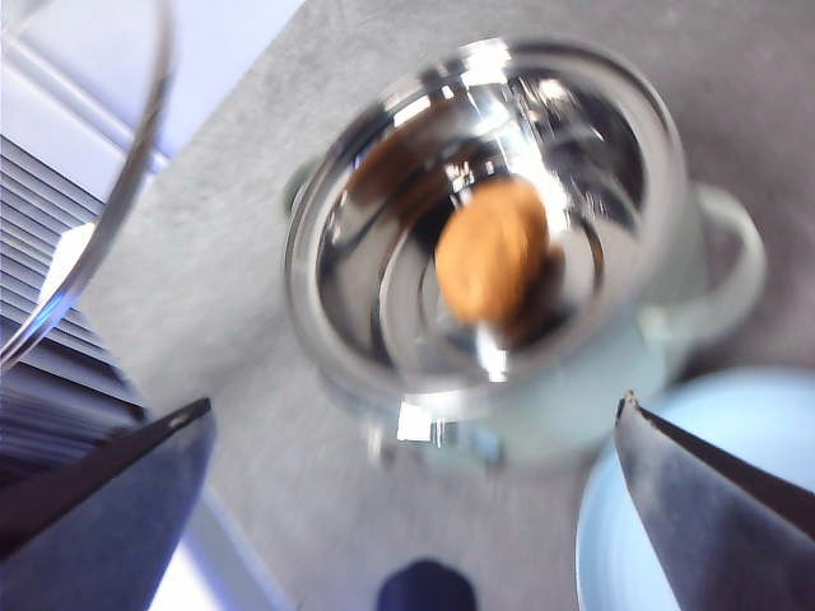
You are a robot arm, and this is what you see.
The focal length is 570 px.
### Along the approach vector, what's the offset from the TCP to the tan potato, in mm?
217

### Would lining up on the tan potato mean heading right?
Yes

